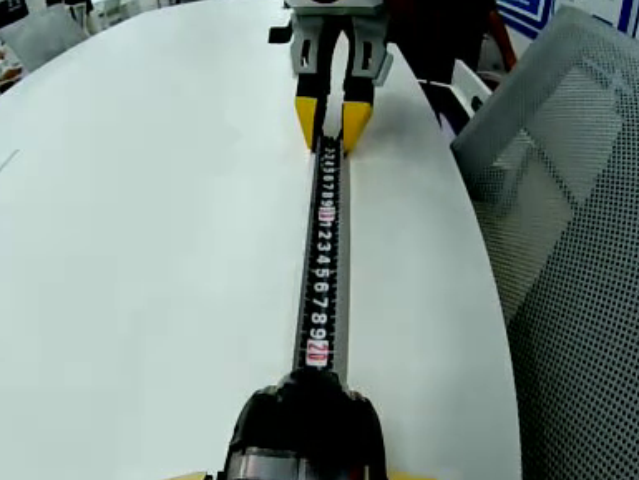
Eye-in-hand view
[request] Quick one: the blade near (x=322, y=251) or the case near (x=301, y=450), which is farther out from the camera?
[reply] The blade.
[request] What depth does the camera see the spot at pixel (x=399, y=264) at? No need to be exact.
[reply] 220 mm.
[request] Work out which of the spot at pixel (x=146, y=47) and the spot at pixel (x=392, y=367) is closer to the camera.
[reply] The spot at pixel (x=392, y=367).
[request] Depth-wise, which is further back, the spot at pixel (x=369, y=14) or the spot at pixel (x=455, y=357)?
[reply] The spot at pixel (x=369, y=14).
